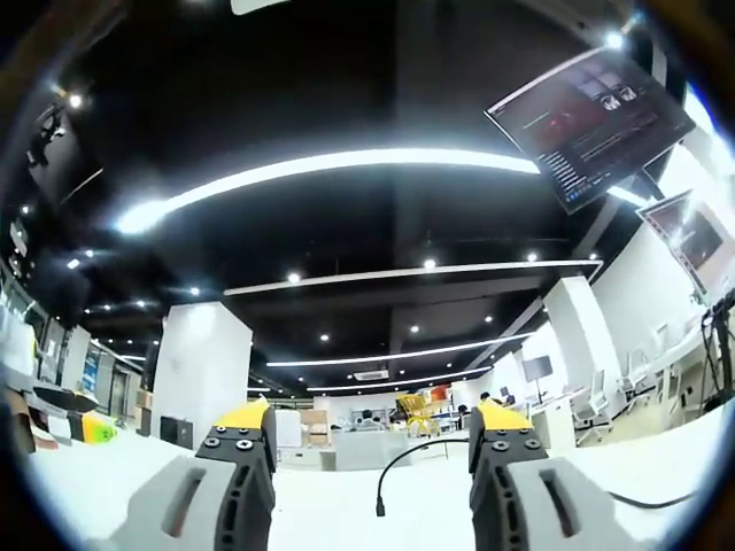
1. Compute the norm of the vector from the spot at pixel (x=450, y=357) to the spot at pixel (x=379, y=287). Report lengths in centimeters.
about 306.0 cm
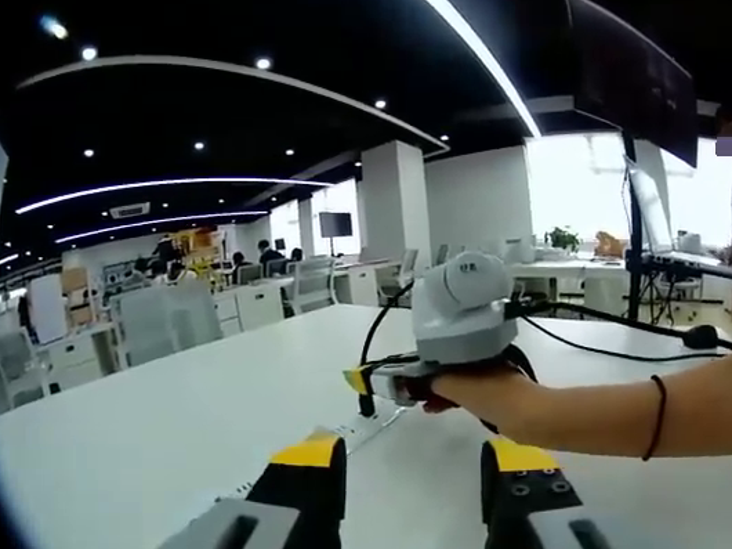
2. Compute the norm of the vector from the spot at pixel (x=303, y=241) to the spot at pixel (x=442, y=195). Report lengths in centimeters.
about 299.0 cm
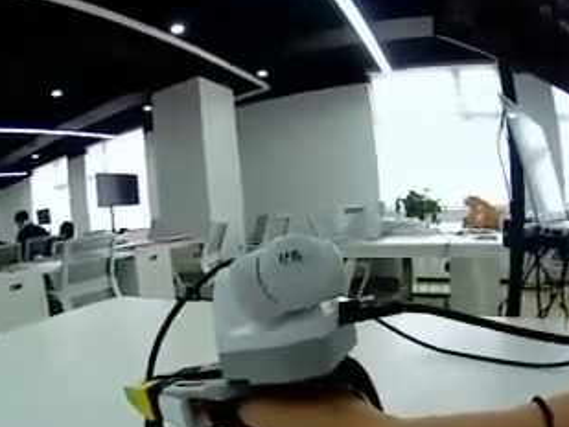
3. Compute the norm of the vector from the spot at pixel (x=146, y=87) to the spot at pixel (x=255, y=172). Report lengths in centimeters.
about 192.6 cm
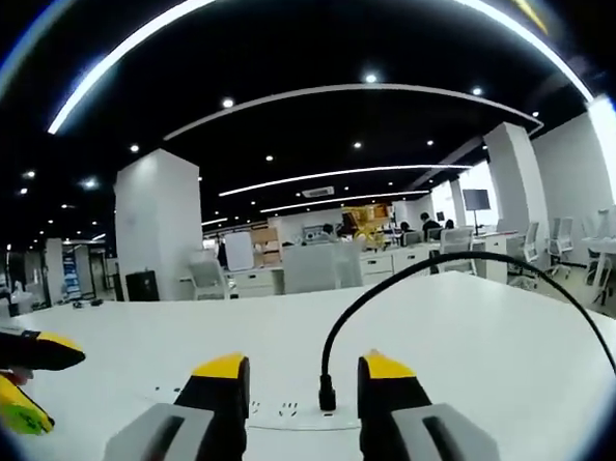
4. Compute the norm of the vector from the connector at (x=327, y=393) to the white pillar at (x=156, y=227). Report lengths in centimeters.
about 282.8 cm
